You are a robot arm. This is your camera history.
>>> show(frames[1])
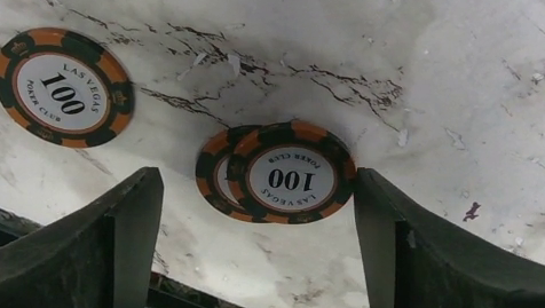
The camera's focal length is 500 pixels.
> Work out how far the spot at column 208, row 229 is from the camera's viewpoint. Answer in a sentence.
Measured from the camera, the spot at column 208, row 229 is 18.1 cm away.
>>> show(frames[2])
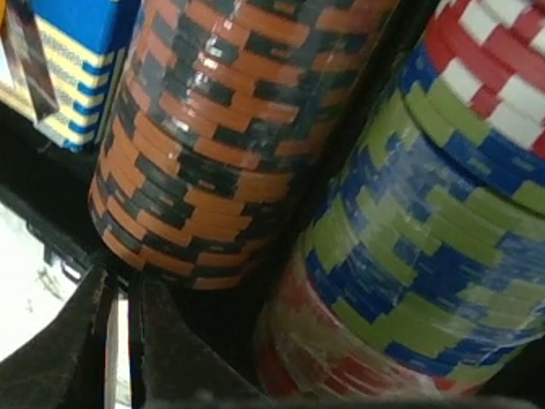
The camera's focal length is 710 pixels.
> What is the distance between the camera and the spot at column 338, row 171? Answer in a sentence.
The camera is separated from the spot at column 338, row 171 by 12.7 cm.
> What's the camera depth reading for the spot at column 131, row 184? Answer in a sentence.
The distance between the camera and the spot at column 131, row 184 comes out to 12.3 cm.
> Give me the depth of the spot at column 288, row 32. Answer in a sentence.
From the viewpoint of this photo, the spot at column 288, row 32 is 9.9 cm away.
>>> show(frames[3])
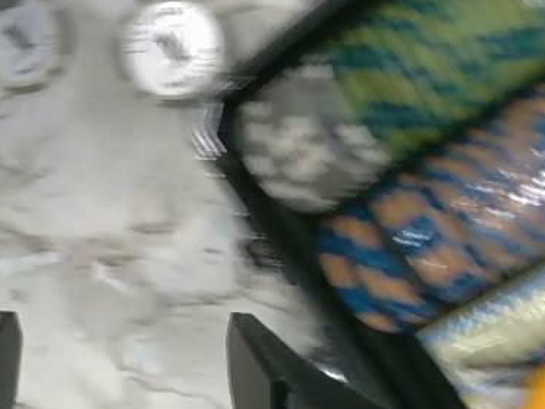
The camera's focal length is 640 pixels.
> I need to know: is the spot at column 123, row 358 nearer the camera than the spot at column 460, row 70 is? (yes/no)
No
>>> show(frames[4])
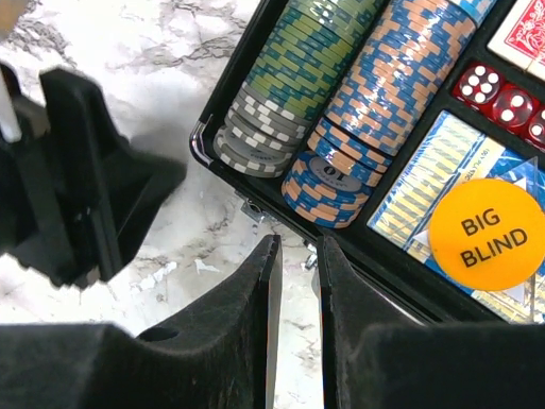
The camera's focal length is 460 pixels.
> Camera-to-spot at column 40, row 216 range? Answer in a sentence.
Measured from the camera, the spot at column 40, row 216 is 18.6 cm away.
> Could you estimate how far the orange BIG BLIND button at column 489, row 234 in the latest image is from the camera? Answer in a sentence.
The camera is separated from the orange BIG BLIND button at column 489, row 234 in the latest image by 18.9 cm.
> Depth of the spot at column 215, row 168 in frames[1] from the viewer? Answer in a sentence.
Along the camera's viewing axis, the spot at column 215, row 168 in frames[1] is 15.8 cm out.
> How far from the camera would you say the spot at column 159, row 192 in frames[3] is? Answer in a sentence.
Seen from the camera, the spot at column 159, row 192 in frames[3] lies at a depth of 23.5 cm.
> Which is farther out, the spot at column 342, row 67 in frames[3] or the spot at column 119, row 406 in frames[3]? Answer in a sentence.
Seen from the camera, of the spot at column 342, row 67 in frames[3] and the spot at column 119, row 406 in frames[3] the further one is the spot at column 119, row 406 in frames[3].
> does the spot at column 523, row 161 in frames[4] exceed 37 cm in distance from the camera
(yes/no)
No
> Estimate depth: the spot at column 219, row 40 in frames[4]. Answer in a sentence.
Measured from the camera, the spot at column 219, row 40 in frames[4] is 27.1 cm away.
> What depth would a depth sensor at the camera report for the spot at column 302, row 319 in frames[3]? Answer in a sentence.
From where the picture was taken, the spot at column 302, row 319 in frames[3] is about 23.8 cm away.
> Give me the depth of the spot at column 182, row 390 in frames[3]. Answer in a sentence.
The image puts the spot at column 182, row 390 in frames[3] at a depth of 24.6 cm.
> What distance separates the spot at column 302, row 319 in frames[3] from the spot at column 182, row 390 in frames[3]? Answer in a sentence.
The estimated distance from the spot at column 182, row 390 in frames[3] to the spot at column 302, row 319 in frames[3] is 5.6 cm.
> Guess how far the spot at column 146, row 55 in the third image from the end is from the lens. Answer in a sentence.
The image puts the spot at column 146, row 55 in the third image from the end at a depth of 11.0 cm.
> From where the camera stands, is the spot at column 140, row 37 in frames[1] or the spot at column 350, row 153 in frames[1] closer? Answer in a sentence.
Of the spot at column 140, row 37 in frames[1] and the spot at column 350, row 153 in frames[1], the one in front from the camera's view is the spot at column 140, row 37 in frames[1].
